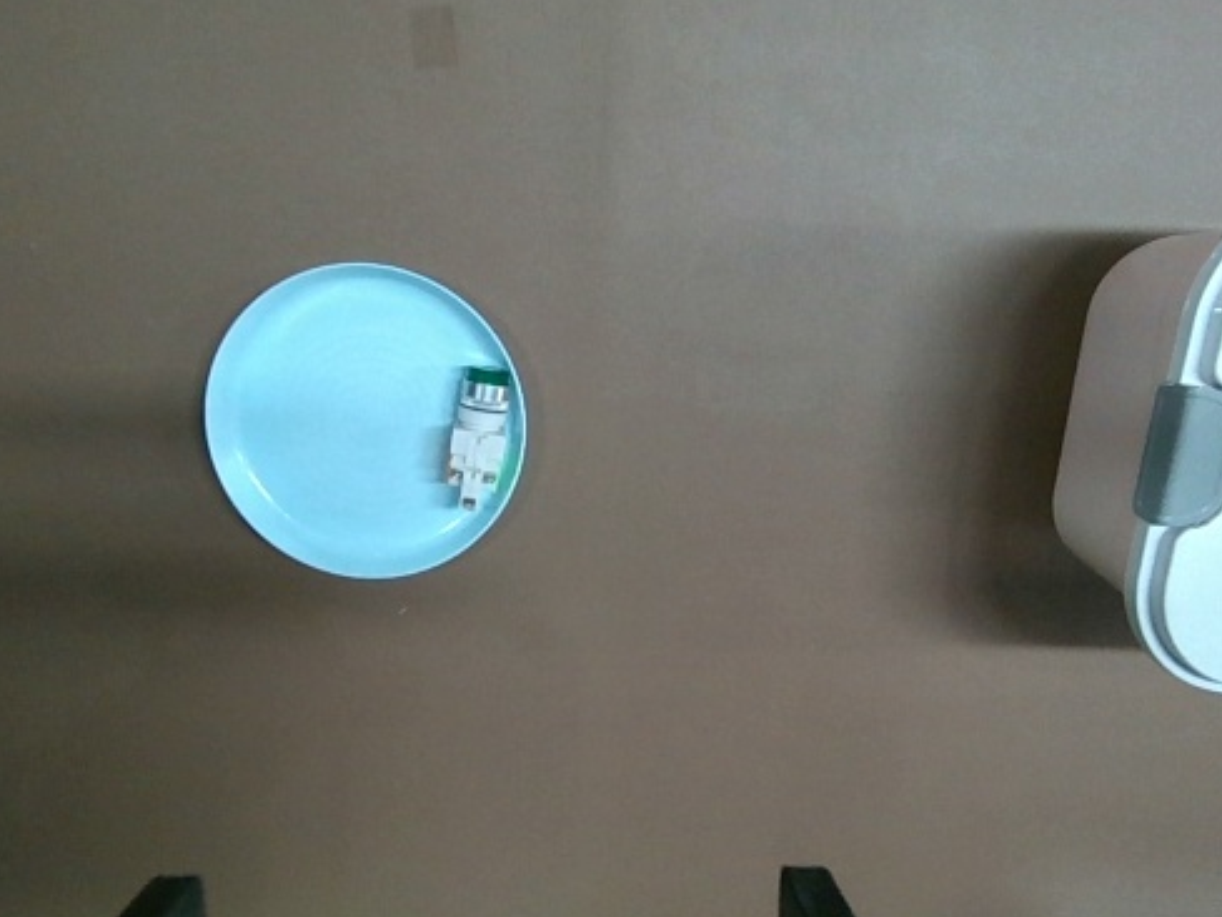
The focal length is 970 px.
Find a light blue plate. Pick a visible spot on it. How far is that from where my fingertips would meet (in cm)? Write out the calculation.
Where the fingertips would meet: pixel (498, 893), depth ≈ 16.4 cm
Light blue plate: pixel (336, 377), depth ≈ 56.6 cm
Forward = object depth - fingertip depth = 56.6 - 16.4 = 40.2 cm
Right of the fingertips ≈ -11.9 cm
Down from the fingertips ≈ -14.9 cm
Distance = √(forward² + right² + down²) = √(40.2² + (-11.9)² + (-14.9)²) = 44.5 cm
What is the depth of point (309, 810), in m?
0.653
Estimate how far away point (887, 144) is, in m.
0.539
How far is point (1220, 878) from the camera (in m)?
0.682
